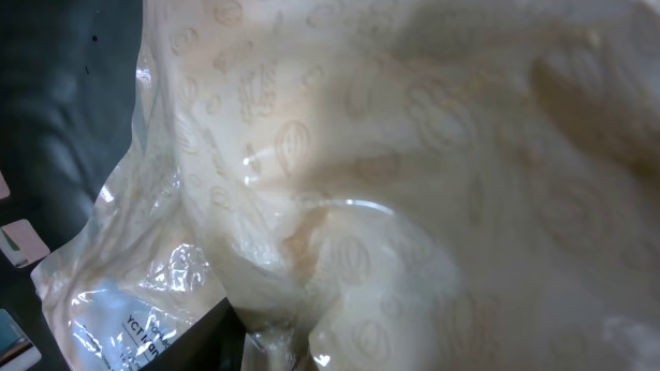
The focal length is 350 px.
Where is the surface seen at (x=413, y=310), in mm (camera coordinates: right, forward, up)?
(16, 68, -24)

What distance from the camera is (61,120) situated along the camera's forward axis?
0.129m

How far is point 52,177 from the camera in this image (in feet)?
0.449

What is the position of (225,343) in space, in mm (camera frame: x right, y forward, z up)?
(-21, 71, -32)

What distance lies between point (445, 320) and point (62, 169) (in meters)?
0.149

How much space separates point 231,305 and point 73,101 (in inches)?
4.00

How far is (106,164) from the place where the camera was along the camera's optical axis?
0.133m

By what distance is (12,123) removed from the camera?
0.127 meters

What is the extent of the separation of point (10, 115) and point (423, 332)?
0.156m

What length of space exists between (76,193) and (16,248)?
0.097 ft

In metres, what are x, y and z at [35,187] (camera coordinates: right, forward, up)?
(-0.116, 0.137, -0.001)

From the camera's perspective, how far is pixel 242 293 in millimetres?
80

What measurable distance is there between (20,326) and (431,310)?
15.1 cm

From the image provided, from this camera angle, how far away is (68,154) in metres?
0.134

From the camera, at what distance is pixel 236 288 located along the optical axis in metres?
0.081

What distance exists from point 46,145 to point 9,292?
0.056 metres

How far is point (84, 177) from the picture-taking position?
137 mm

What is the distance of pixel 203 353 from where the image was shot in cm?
6.3
